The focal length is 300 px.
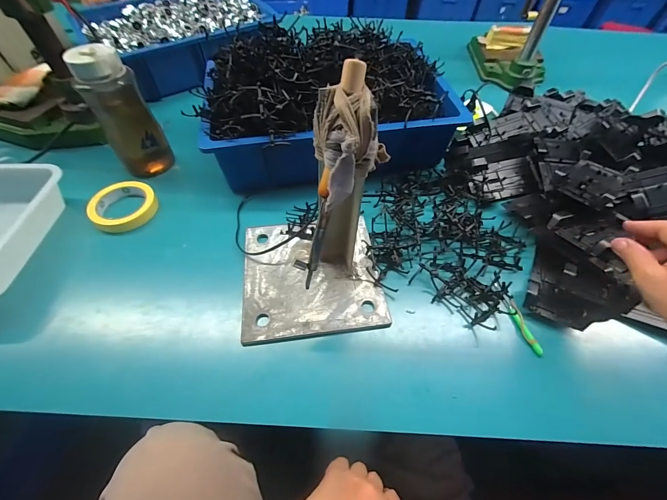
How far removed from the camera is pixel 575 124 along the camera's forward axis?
593mm

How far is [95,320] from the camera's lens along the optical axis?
1.300 feet

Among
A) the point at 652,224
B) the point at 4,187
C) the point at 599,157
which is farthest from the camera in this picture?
the point at 4,187

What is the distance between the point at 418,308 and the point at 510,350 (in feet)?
0.448

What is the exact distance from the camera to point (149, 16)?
29.71 inches

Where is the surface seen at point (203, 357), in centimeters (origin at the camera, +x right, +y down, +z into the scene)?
(-16.3, 13.5, 37.9)

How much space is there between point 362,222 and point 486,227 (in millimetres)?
199

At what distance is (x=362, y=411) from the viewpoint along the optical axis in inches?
14.65

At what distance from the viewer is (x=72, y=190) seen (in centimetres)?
67.9

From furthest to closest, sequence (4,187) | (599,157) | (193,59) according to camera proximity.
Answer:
1. (193,59)
2. (4,187)
3. (599,157)

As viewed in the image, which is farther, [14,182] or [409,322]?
[14,182]

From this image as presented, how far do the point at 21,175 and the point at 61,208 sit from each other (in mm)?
219

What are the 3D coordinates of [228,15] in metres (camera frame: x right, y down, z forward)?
(-0.268, -0.598, 0.771)

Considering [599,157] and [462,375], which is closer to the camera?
[462,375]

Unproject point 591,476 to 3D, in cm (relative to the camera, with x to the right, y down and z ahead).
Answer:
(57.8, 50.9, 67.5)

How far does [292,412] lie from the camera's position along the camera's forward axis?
0.368 m

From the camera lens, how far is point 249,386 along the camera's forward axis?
0.372m

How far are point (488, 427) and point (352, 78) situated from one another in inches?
16.96

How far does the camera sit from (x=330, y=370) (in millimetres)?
385

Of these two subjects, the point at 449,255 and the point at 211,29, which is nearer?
the point at 449,255

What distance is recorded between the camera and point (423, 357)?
38.2 cm

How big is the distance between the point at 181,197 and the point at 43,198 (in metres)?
0.236

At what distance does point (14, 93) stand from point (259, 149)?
550 millimetres
